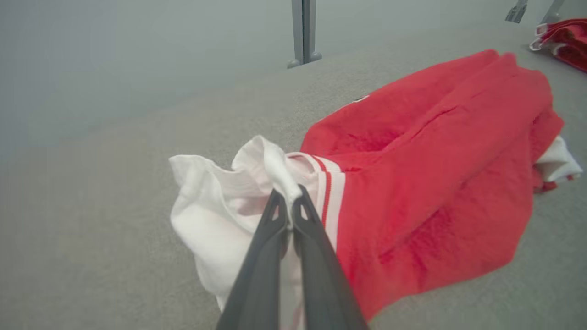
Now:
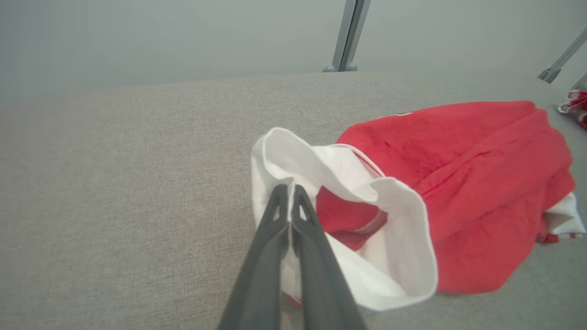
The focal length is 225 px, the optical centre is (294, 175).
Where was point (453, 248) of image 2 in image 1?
[444, 232]
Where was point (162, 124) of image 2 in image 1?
[121, 170]
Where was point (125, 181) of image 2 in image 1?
[90, 242]
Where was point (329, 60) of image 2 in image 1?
[291, 54]
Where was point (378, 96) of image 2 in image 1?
[340, 81]
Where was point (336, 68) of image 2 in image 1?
[301, 61]
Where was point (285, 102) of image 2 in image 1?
[244, 113]
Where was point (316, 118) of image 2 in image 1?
[278, 122]
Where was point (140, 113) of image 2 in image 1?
[98, 163]
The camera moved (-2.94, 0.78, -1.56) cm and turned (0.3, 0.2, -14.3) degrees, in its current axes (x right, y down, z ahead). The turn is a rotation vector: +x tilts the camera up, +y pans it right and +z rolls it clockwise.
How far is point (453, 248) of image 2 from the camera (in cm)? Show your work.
In image 1: (444, 232)
Lens distortion: small
Without the rotation = (444, 232) rotated by (-0.3, -0.2, 14.3) degrees = (424, 268)
Disparity in x = 424 - 453 = -29 px
Pixels from centre = 424 - 294 = 130 px
Depth = (focal length · move right - pixels from centre · move ahead) / disparity = (225 · (-2.94) - 130 · (-1.56)) / (-29) = (-661.5 - (-202.8)) / (-29) = -458.7 / (-29) = 15.8 cm
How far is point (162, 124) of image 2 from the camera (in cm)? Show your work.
In image 1: (121, 170)
Lens distortion: small
Without the rotation = (121, 170) rotated by (-0.3, -0.2, 14.3) degrees = (126, 128)
Disparity in x = 126 - 162 = -36 px
Pixels from centre = 126 - 294 = -168 px
Depth = (focal length · move right - pixels from centre · move ahead) / disparity = (225 · (-2.94) - (-168) · (-1.56)) / (-36) = (-661.5 - 262.08) / (-36) = -923.58 / (-36) = 25.7 cm
